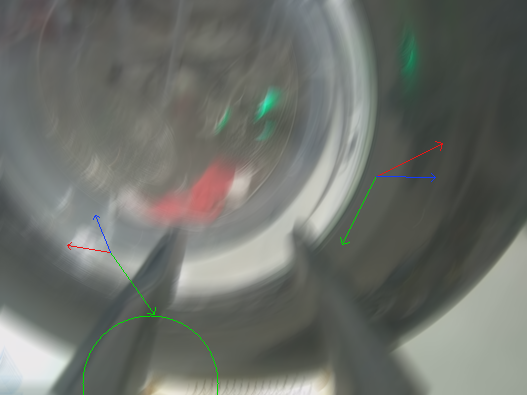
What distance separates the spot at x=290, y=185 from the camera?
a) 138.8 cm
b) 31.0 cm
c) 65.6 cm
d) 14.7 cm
b) 31.0 cm
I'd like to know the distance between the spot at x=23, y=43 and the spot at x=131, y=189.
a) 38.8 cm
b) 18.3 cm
b) 18.3 cm
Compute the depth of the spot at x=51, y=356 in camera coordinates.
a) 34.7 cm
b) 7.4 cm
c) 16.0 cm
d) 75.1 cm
a) 34.7 cm
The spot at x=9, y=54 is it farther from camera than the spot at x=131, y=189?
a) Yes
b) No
b) No
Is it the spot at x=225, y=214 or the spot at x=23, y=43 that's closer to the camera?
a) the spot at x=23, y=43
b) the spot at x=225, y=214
a) the spot at x=23, y=43
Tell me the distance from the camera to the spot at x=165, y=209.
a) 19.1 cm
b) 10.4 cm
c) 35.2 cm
c) 35.2 cm
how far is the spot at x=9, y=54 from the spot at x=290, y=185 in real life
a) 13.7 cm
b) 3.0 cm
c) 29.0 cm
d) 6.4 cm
c) 29.0 cm
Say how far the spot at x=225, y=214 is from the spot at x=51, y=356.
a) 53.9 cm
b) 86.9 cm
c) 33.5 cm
c) 33.5 cm
